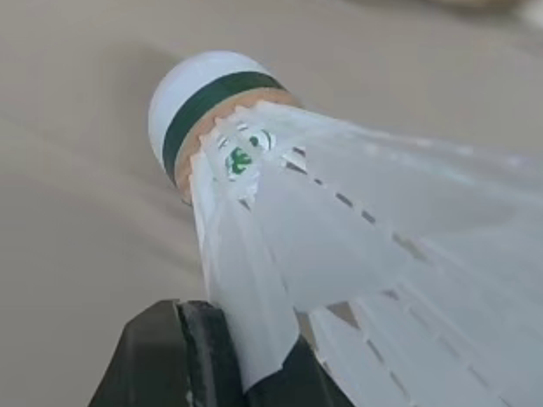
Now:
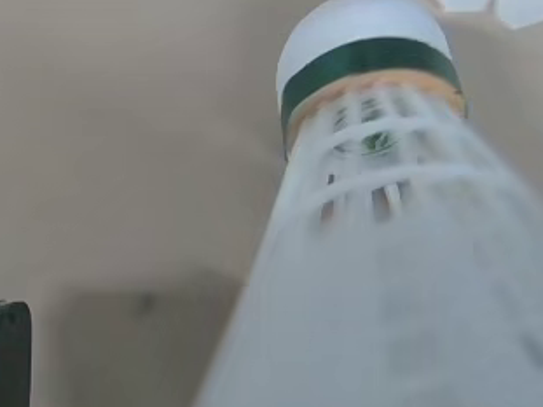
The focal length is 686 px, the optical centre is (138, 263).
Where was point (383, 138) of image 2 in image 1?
moved
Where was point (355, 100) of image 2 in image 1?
moved
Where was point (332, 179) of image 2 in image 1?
moved
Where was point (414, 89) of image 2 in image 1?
moved
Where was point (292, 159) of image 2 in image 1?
moved
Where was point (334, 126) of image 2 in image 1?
moved
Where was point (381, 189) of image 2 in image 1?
moved
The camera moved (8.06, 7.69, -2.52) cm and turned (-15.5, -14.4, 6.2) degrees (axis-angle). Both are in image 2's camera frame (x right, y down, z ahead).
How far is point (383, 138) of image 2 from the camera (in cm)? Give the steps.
In image 1: it moved, so can't triangulate
Depth ≈ 9.5 cm
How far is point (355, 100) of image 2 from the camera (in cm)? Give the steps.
In image 1: it moved, so can't triangulate
Depth ≈ 10.2 cm
